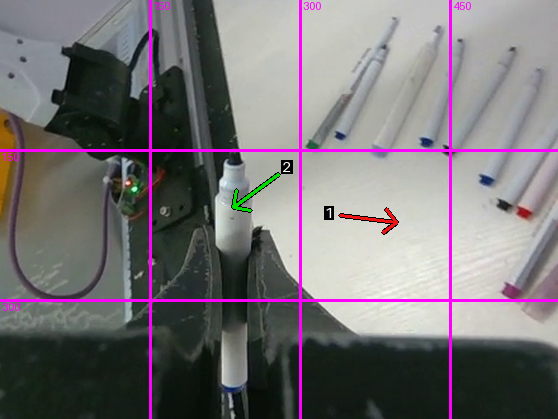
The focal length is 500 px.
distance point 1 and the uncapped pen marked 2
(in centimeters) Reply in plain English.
roughly 26.7 cm
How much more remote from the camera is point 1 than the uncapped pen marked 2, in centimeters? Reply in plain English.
Depth difference is 24.9 cm.
